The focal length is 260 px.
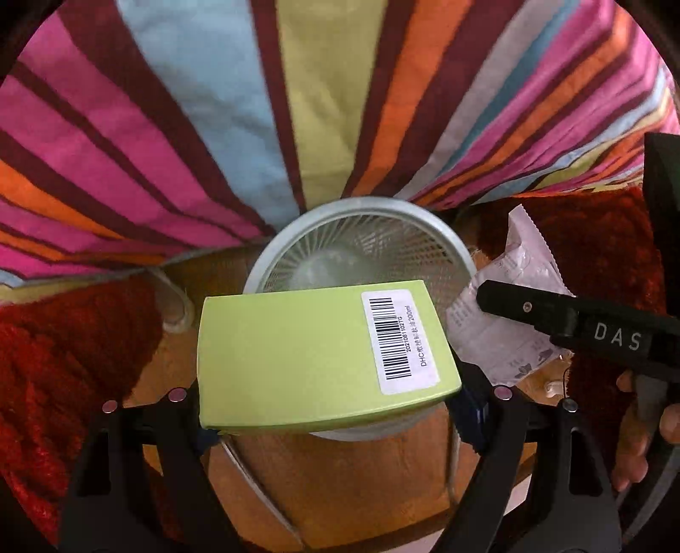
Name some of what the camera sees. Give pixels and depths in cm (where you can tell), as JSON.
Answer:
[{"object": "light green carton", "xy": [315, 357], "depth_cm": 7.4}, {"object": "striped bedcover", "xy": [213, 106], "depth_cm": 7.1}, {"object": "wrapper", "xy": [506, 323]}, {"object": "white mesh waste bin", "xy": [366, 213]}]

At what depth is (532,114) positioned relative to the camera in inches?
3.82

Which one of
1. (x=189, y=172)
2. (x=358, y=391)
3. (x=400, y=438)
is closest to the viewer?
(x=358, y=391)

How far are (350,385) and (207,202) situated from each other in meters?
0.135

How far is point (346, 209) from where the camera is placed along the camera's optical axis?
21.6 cm

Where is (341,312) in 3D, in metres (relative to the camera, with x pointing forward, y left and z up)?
(0.081, 0.000, -0.010)

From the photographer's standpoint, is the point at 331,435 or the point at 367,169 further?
the point at 331,435

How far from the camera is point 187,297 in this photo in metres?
0.421

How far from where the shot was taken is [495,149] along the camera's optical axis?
0.141 meters

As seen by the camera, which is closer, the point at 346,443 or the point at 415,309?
the point at 415,309

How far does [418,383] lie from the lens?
0.243ft

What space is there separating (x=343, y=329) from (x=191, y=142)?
0.316ft

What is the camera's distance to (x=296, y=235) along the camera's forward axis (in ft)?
0.667

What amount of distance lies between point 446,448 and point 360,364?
65.6 centimetres

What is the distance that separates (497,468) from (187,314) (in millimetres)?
496

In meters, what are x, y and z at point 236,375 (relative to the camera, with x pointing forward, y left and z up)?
(0.071, 0.031, -0.029)

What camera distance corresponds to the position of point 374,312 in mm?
83

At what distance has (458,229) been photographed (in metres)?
0.431
